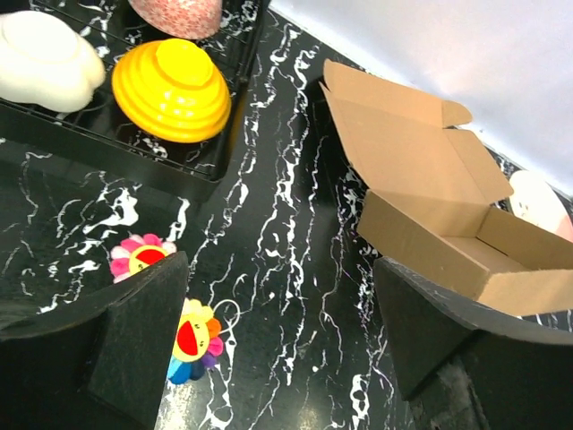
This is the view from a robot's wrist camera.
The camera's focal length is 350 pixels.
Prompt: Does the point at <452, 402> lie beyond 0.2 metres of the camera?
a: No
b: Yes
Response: a: No

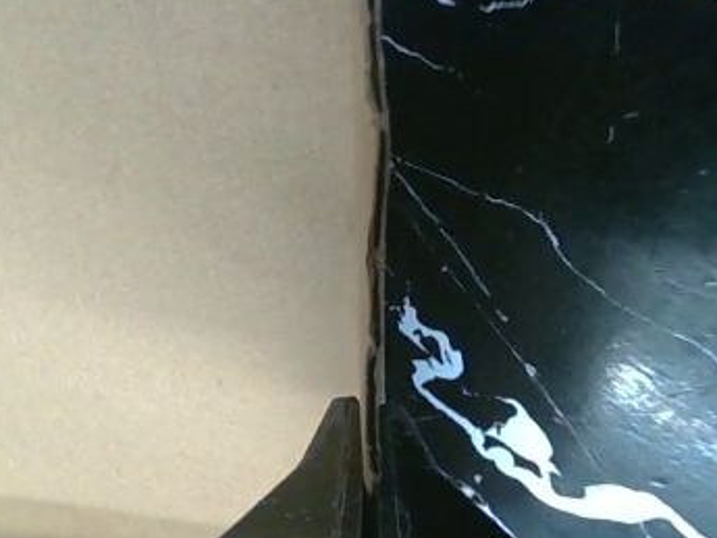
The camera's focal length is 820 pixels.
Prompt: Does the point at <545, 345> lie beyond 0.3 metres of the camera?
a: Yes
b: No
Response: b: No

